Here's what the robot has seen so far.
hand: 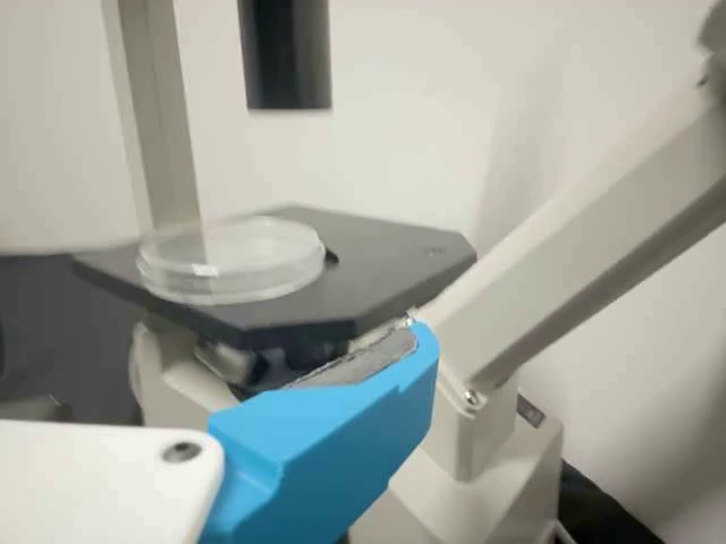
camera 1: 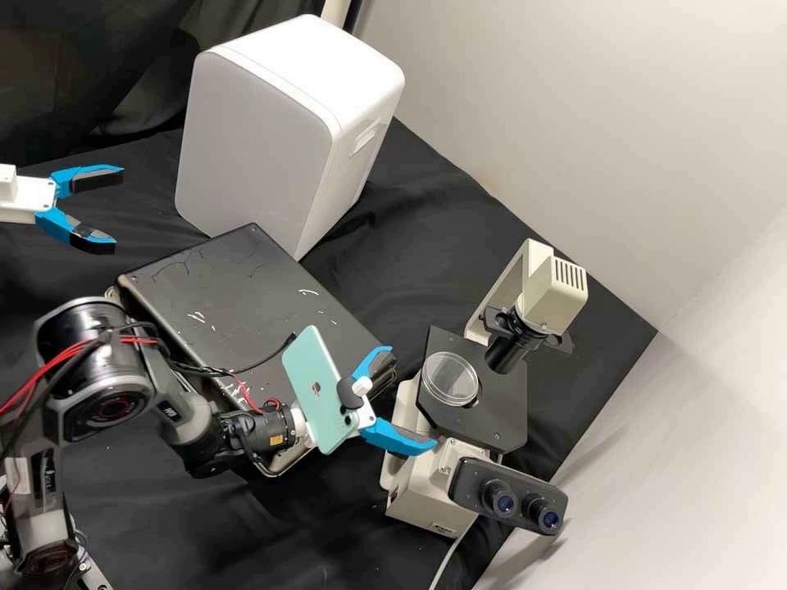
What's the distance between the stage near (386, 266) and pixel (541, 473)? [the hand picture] 130 millimeters
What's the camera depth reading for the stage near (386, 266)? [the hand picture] 261 millimeters
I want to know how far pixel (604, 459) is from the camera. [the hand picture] 372 millimeters
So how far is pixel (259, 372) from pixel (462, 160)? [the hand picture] 267 millimeters
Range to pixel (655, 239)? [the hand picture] 166 millimeters
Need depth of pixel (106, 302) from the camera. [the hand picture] 702 millimeters
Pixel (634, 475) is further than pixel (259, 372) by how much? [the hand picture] 81 millimeters
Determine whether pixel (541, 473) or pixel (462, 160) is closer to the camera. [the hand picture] pixel (541, 473)
